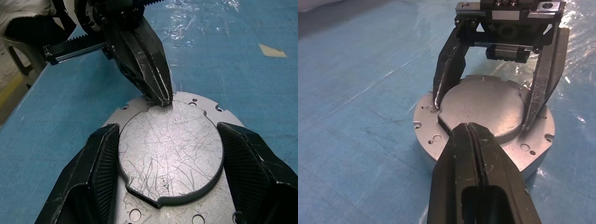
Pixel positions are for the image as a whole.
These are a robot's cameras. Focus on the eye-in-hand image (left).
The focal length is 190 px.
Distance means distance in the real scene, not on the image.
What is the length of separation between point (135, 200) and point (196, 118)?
5.1 cm

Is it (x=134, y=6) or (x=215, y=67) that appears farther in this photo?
(x=215, y=67)

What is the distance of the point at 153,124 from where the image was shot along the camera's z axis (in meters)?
0.100

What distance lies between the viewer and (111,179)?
0.081 meters

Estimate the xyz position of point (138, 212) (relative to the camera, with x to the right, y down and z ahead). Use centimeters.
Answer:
(-0.4, 4.1, 7.5)

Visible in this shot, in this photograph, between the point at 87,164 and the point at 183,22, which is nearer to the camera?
the point at 87,164

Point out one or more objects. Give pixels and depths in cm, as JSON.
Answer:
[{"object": "lid", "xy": [171, 148], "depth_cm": 9.0}]

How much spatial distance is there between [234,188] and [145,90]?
67mm

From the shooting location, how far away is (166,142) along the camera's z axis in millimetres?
92

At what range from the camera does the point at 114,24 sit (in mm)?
127

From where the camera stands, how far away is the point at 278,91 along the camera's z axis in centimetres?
18.3

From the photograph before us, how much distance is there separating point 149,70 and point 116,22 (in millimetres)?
45

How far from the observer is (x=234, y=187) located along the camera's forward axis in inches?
3.17

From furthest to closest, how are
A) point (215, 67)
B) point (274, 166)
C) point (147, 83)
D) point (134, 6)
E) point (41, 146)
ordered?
point (215, 67) > point (41, 146) > point (134, 6) > point (147, 83) > point (274, 166)

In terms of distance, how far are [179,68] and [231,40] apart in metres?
0.094

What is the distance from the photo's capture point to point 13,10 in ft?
2.870

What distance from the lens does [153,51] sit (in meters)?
0.115

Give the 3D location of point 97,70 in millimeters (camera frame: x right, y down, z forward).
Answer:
(-63, -50, 226)
